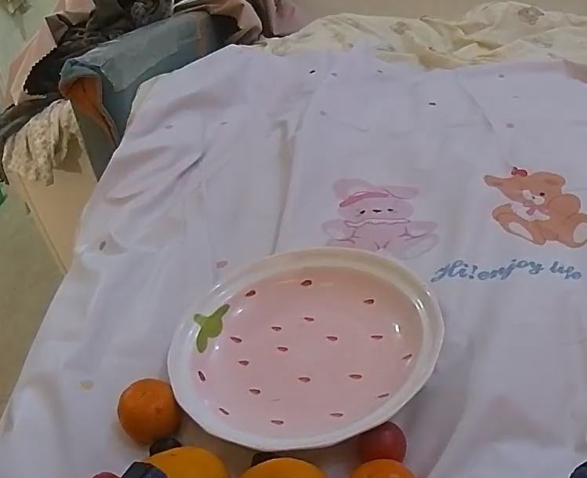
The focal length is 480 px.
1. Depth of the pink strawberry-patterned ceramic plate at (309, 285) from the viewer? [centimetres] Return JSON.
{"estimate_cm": 41.0}
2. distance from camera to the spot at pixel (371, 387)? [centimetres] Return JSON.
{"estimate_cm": 31.2}
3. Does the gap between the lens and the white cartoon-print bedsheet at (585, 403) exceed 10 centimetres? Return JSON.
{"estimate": true}
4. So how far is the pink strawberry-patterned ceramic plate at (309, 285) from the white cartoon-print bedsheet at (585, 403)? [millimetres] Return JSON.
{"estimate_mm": 240}
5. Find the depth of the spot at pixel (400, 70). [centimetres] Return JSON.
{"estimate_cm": 88.5}
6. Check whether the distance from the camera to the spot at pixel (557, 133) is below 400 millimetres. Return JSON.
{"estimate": false}
